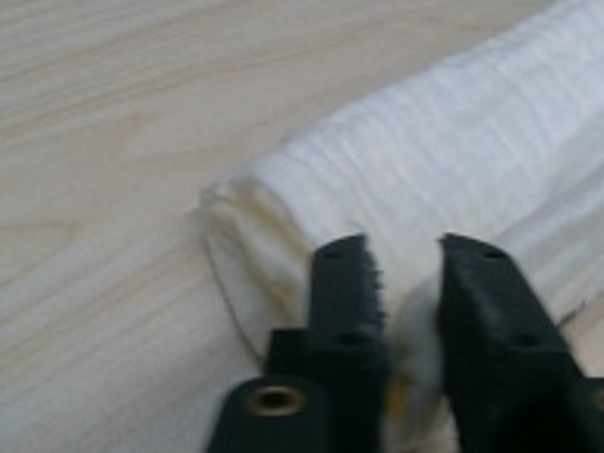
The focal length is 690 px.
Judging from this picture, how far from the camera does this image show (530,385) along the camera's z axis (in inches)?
2.89

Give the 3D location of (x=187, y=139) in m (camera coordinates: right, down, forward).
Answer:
(-0.028, -0.021, 0.170)

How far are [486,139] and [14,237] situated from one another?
10.6 centimetres

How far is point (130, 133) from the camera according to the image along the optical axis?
17.0 centimetres

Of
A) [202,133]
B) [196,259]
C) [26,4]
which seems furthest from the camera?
[26,4]

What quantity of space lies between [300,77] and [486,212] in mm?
71

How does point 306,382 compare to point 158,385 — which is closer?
point 306,382

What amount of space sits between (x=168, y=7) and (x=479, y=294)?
5.94 inches

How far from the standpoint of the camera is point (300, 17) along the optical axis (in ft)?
0.671

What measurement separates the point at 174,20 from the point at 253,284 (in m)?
0.103

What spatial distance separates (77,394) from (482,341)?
0.266 ft

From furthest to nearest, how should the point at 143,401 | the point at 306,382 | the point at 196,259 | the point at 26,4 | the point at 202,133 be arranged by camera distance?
the point at 26,4, the point at 202,133, the point at 196,259, the point at 143,401, the point at 306,382

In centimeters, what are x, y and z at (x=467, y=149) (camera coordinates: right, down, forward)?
(3.7, -1.7, 15.1)

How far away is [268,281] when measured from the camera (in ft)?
0.400

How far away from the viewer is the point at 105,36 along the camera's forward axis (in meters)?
0.193

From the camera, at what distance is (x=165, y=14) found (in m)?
0.201

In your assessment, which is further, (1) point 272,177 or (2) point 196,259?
(2) point 196,259

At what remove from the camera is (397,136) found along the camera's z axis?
0.486 ft

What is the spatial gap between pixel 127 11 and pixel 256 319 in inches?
4.60

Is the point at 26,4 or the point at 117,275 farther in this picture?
the point at 26,4

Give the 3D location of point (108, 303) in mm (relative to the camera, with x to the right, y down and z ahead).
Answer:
(-39, 16, 140)

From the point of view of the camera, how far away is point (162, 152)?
167mm

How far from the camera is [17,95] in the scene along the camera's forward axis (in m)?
0.176
